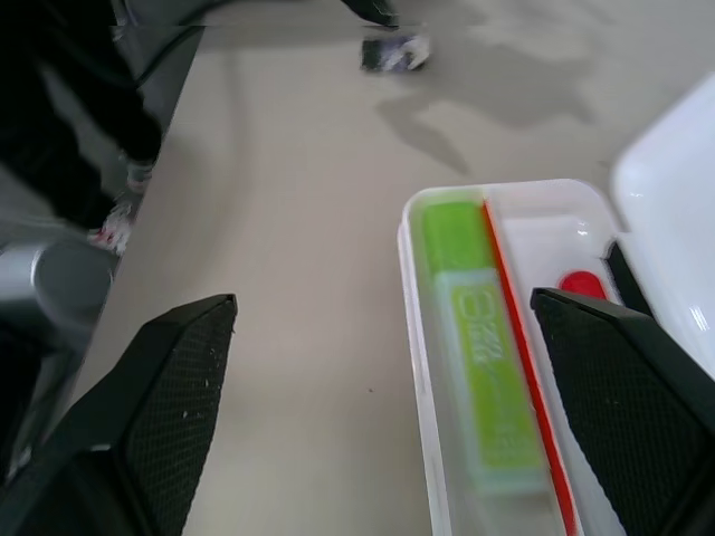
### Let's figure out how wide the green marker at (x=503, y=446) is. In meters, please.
0.024

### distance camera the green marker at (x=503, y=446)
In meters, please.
0.136

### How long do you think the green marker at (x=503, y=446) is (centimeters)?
10.8

